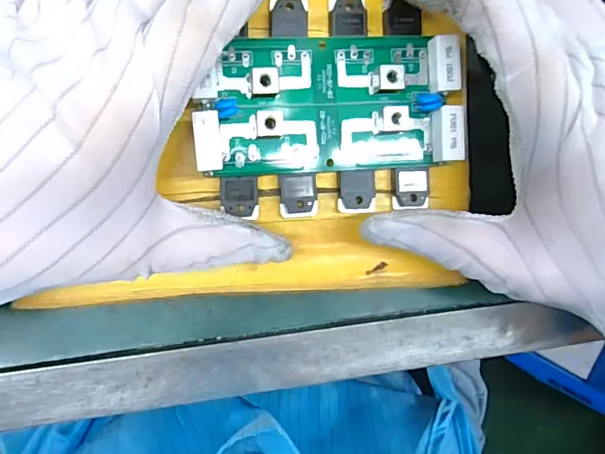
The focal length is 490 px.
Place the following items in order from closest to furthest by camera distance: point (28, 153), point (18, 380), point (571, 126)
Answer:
point (28, 153)
point (571, 126)
point (18, 380)

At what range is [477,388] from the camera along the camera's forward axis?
479mm

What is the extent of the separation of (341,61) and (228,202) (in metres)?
0.07

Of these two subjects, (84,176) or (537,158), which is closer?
(84,176)

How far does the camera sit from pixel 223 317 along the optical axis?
222 mm

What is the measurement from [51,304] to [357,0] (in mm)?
175

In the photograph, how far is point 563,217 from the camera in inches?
7.07

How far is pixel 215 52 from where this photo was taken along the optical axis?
0.15m

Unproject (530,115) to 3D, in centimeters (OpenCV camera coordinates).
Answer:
(7.6, -3.8, 16.9)

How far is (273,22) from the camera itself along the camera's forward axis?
0.20m

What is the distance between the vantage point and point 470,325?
24.0cm

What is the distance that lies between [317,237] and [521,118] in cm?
8.9

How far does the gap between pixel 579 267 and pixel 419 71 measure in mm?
97

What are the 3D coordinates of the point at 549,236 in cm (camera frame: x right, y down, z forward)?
(8.8, 0.3, 18.3)

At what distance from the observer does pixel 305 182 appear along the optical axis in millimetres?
201

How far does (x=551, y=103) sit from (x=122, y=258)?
0.495 feet

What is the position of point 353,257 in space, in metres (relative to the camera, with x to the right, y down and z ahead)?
(0.022, 0.013, 0.213)

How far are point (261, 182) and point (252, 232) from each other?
0.03 m

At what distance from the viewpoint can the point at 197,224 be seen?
0.562 ft

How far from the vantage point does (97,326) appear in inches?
8.09

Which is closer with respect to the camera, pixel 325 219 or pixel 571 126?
pixel 571 126

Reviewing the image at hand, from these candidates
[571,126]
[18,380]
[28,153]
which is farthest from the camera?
[18,380]

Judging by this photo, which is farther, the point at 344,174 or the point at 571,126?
the point at 344,174
